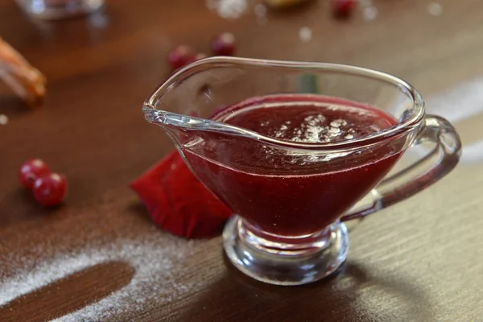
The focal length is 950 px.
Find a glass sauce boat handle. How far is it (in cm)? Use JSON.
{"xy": [416, 170], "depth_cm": 38.9}
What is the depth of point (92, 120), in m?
0.478
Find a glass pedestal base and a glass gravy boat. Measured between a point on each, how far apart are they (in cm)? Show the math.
Glass pedestal base: at (284, 253), depth ≈ 38.2 cm
Glass gravy boat: at (291, 171), depth ≈ 35.1 cm
Difference in the image plane ≈ 3.3 cm
Depth difference = 38.2 - 35.1 = 3.1 cm
Distance = √(difference in the image plane² + depth difference²) = √(3.3² + 3.1²) = 4.5 cm
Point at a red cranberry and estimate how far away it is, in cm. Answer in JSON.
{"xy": [50, 189], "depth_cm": 41.1}
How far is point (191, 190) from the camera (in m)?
0.418
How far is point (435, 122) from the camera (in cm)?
37.7
